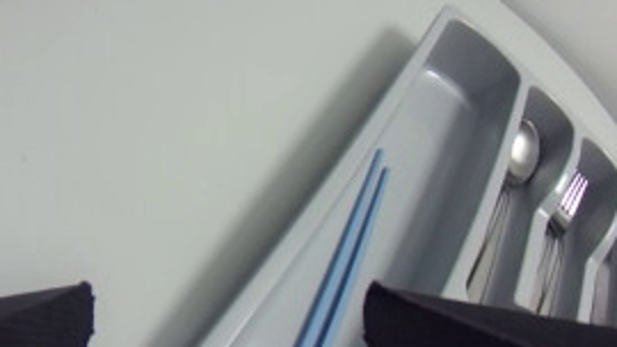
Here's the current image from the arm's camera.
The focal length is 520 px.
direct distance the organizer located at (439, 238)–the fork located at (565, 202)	160 mm
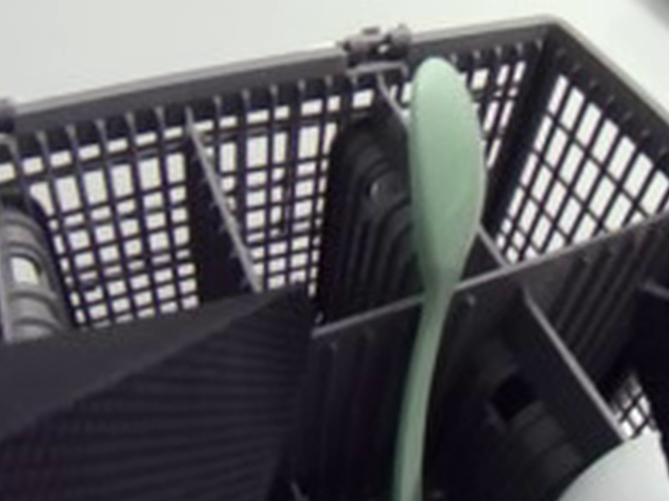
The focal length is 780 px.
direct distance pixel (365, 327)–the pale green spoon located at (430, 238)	24 mm
